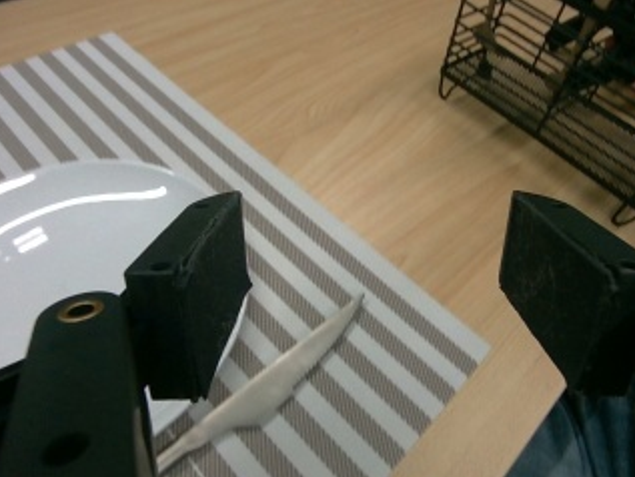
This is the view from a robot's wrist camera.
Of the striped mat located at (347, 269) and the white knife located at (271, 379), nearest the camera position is the white knife.
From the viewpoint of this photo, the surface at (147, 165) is 31.1 cm away.
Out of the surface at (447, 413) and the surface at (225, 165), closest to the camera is the surface at (447, 413).
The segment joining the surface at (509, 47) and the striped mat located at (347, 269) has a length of 35.2 cm.
